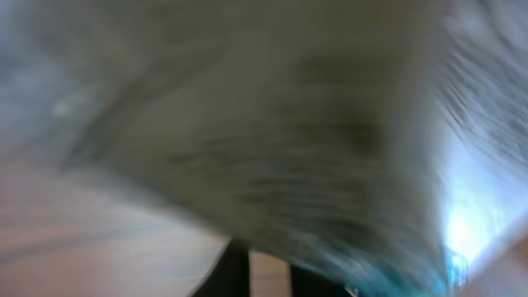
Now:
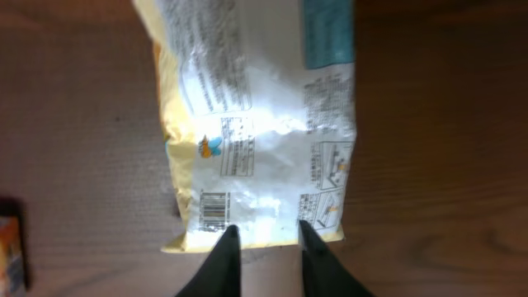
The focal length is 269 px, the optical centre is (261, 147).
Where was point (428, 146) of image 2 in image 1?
out of view
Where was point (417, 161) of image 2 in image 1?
out of view
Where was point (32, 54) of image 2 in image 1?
out of view
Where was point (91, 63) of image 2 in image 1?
out of view
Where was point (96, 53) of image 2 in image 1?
out of view
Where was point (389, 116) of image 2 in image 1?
out of view
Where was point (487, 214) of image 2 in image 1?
out of view
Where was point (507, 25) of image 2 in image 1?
out of view
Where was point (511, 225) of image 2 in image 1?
out of view
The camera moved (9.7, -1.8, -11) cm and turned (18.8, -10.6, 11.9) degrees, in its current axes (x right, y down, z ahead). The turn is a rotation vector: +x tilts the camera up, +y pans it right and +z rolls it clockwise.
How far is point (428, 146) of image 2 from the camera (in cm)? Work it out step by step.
In image 1: out of view, so can't triangulate
Depth ≈ 21.7 cm
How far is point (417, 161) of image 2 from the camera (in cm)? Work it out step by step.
In image 1: out of view, so can't triangulate
Depth ≈ 22.0 cm
